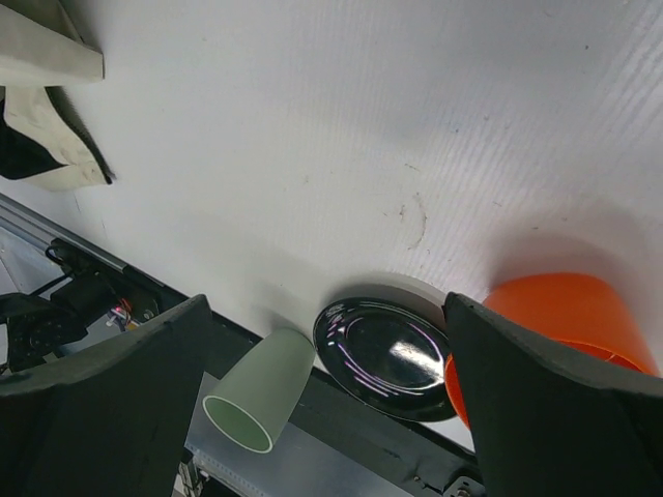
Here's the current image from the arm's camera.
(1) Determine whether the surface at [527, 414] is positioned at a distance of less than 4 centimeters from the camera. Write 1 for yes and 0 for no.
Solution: 0
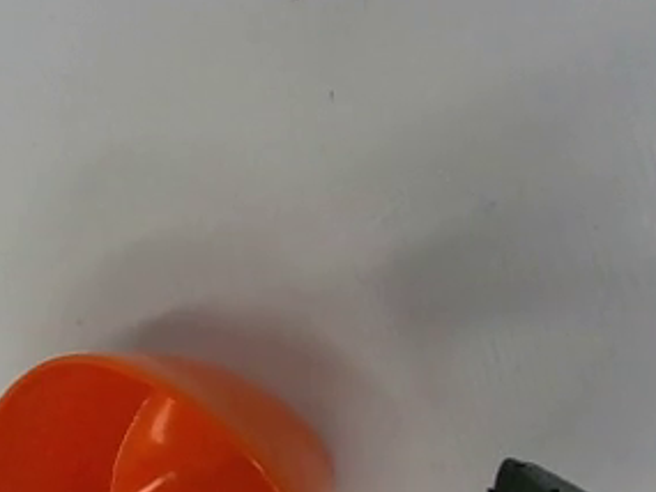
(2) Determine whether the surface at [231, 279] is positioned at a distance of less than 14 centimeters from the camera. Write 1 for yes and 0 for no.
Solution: 0
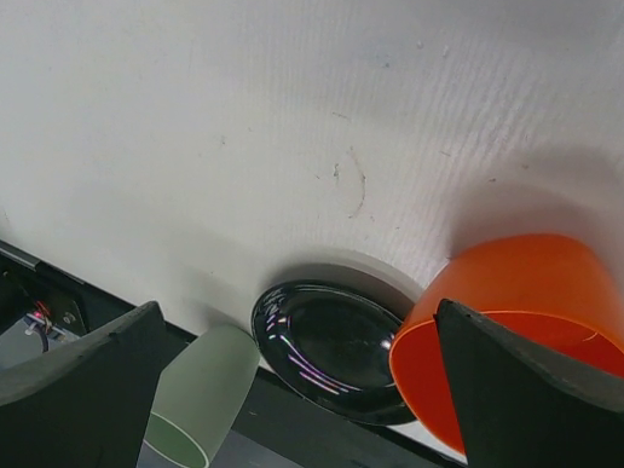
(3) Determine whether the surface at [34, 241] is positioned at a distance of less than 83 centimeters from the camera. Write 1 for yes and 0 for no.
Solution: 1
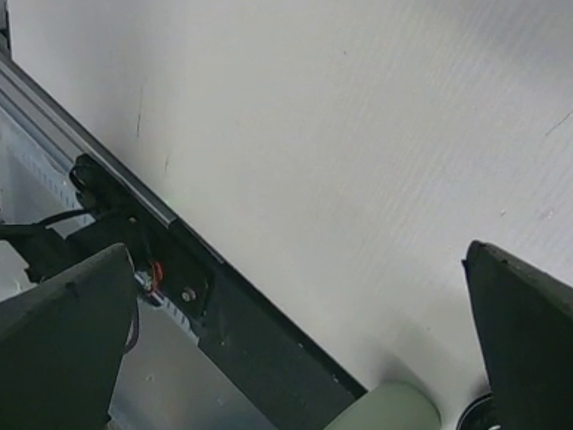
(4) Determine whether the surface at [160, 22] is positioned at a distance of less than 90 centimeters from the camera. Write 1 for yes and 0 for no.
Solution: 1
